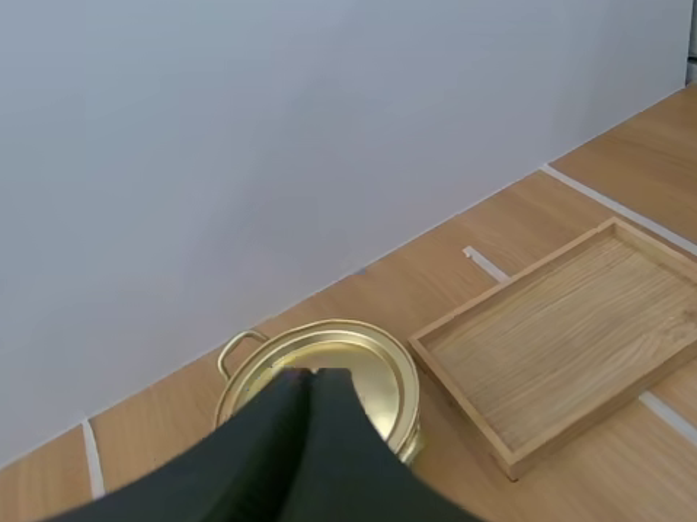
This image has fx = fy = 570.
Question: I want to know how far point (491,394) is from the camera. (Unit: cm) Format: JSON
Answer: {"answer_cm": 48.7}

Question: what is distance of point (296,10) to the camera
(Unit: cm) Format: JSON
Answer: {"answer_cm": 48.3}

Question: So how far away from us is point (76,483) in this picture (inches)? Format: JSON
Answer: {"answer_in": 21.9}

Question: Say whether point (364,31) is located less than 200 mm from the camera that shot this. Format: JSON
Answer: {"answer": false}

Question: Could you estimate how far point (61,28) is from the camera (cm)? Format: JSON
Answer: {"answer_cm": 41.7}

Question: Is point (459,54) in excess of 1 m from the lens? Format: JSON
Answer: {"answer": false}

